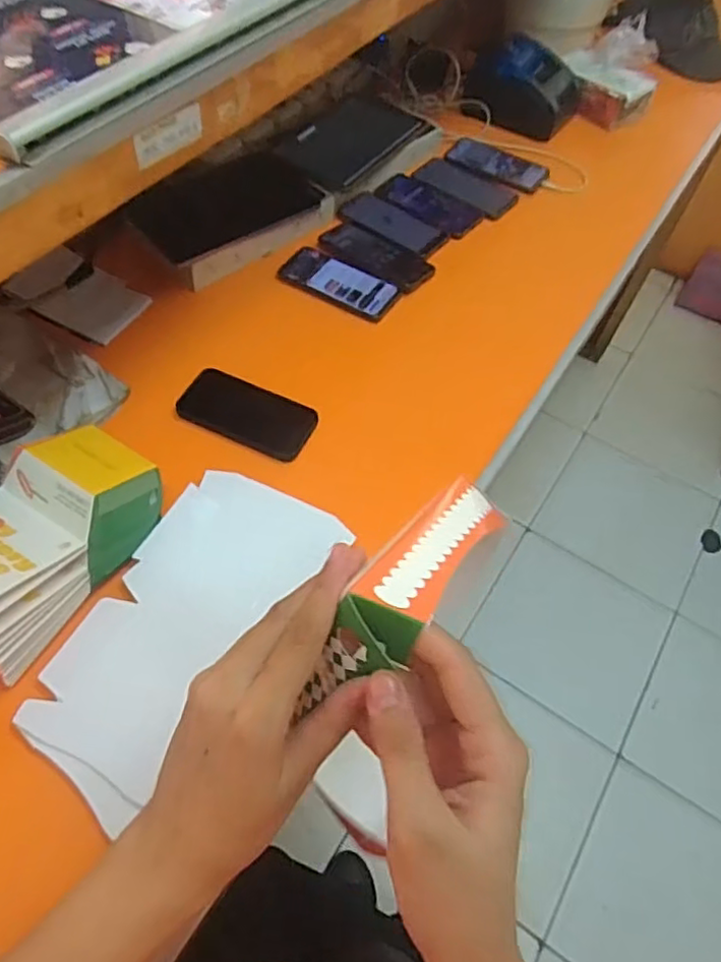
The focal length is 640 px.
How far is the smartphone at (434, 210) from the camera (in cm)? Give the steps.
Edge pixels: (388, 180), (472, 229)
Actual span across the line of sight ≈ 16.0 cm
Span in the image = sqrt((472 - 388)^2 + (229 - 180)^2) = 97 px
Distance from the camera = focal length * actual span / span in the image = 640 * 16.0 / 97 = 105.6 cm
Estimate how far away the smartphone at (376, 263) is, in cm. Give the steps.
Edge pixels: (325, 232), (425, 283)
Actual span across the line of sight ≈ 17.0 cm
Span in the image = sqrt((425 - 325)^2 + (283 - 232)^2) = 112 px
Distance from the camera = focal length * actual span / span in the image = 640 * 17.0 / 112 = 97.1 cm
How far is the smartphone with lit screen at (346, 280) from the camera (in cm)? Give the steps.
Edge pixels: (287, 260), (391, 308)
Actual span across the line of sight ≈ 16.8 cm
Span in the image = sqrt((391 - 287)^2 + (308 - 260)^2) = 115 px
Distance from the camera = focal length * actual span / span in the image = 640 * 16.8 / 115 = 93.5 cm
